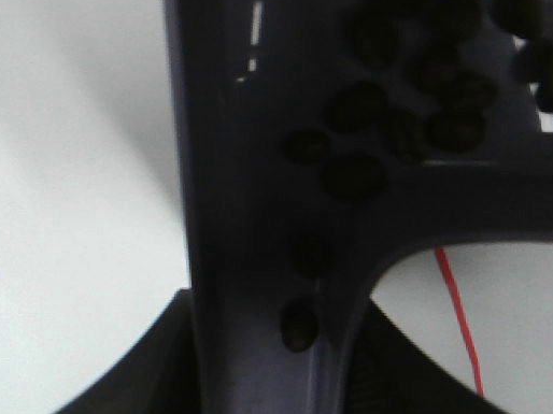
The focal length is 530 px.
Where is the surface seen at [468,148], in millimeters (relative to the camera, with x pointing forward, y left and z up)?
(106, -38, 12)

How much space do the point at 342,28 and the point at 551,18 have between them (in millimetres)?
36

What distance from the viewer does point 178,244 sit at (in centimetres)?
15.0

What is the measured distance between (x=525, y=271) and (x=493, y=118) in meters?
0.054

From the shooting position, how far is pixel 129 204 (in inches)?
5.69

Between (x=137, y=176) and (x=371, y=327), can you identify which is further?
(x=137, y=176)

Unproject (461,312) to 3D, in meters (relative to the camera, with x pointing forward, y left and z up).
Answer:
(0.150, -0.051, -0.029)

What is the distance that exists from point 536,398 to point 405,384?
4.29 inches

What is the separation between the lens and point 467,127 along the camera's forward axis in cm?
10.3

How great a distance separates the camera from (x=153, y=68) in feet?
0.393

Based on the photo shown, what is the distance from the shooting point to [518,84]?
0.100 metres

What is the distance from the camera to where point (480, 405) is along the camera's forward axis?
75 millimetres

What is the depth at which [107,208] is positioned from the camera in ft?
0.480

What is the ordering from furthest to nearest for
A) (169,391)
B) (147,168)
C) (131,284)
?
1. (131,284)
2. (147,168)
3. (169,391)

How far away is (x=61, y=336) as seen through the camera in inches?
7.14

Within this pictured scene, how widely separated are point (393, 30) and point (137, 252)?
0.316 feet

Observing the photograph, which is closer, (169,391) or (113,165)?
(169,391)

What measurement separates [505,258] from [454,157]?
0.044 metres

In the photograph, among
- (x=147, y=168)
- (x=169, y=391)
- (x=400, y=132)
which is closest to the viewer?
(x=169, y=391)

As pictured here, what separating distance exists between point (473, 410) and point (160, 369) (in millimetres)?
46

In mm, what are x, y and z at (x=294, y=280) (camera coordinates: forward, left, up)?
(116, -4, -16)

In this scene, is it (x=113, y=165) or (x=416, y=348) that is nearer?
(x=416, y=348)

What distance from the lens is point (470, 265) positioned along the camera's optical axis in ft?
0.459
